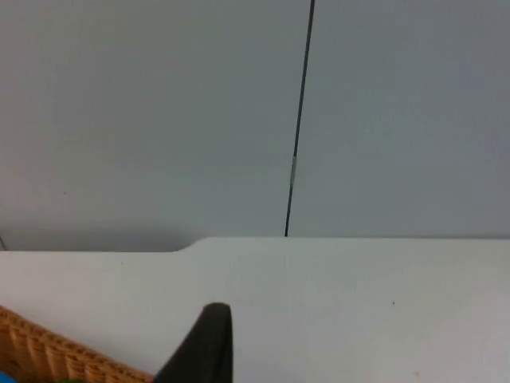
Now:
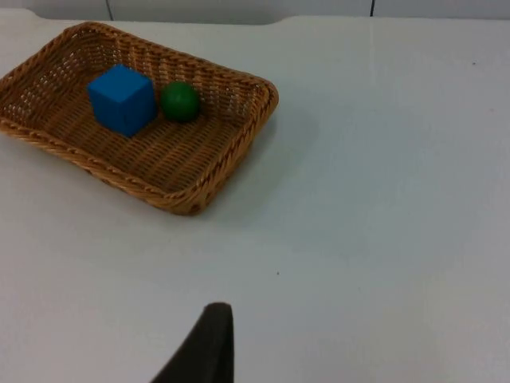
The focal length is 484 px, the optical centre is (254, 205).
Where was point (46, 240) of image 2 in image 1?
out of view
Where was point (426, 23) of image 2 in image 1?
[342, 244]
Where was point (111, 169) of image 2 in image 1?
out of view
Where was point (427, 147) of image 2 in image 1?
out of view
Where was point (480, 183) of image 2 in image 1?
out of view
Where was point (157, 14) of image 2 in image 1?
[54, 239]
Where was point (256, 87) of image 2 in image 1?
out of view
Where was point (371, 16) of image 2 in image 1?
[286, 236]
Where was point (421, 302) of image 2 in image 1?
out of view
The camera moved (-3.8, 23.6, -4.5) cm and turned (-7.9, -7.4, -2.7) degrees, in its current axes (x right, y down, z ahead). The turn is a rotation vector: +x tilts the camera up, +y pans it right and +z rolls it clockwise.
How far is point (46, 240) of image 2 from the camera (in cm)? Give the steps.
Same point in image 1: out of view, so can't triangulate
Depth by eye ≈ 48.2 cm
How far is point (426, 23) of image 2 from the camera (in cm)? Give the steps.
Same point in image 1: (342, 244)
Lens distortion: small
With the camera's turn undone = (342, 244) rotated by (7.9, 7.4, 2.7) degrees = (408, 183)
Shift in y = 183 - 23 = 160 px
Pixels from centre = 183 - 205 = -22 px
Depth = (focal length × move down - pixels from centre × move ahead) / shift = (484 × 23.6 - (-22) × (-4.5)) / 160 = (11422.4 - 99) / 160 = 11323.4 / 160 = 70.8 cm
